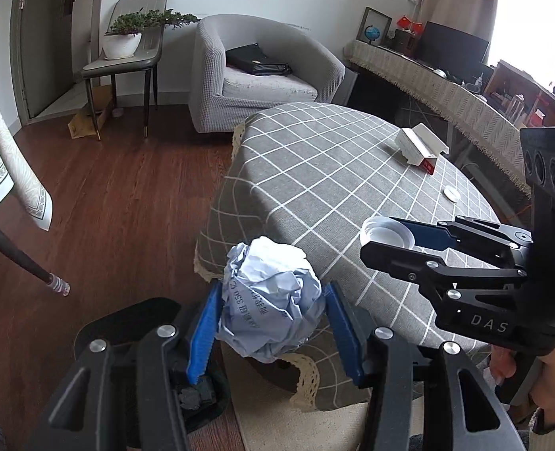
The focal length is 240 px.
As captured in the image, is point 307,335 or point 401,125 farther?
point 401,125

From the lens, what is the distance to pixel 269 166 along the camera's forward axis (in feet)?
0.80

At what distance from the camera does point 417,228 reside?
162 millimetres

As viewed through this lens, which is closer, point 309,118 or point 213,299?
point 213,299

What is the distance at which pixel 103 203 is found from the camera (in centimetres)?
77.2

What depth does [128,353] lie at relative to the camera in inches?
2.52

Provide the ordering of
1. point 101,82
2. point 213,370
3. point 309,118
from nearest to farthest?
1. point 309,118
2. point 213,370
3. point 101,82

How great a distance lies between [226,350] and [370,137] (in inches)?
23.12

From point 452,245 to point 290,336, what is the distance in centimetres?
13.4

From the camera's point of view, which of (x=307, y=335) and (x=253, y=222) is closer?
(x=307, y=335)

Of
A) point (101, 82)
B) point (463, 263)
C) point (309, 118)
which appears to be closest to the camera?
point (463, 263)

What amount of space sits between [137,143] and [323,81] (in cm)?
98.8

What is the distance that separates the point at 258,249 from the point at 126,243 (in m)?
0.76

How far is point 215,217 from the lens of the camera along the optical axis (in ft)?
0.92

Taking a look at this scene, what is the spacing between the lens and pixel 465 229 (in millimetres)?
140

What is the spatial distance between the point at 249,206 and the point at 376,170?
17.8cm

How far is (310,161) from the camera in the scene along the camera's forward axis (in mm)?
271

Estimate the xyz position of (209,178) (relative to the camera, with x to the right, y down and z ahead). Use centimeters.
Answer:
(-28.7, -19.5, 98.4)

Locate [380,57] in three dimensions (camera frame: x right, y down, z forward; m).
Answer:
(0.634, -1.016, 1.127)

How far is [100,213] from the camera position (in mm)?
739

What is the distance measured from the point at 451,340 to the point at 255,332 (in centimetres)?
17.0

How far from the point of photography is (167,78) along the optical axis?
125.9 cm

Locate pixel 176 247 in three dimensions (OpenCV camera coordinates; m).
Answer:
(-0.323, 0.072, 0.736)
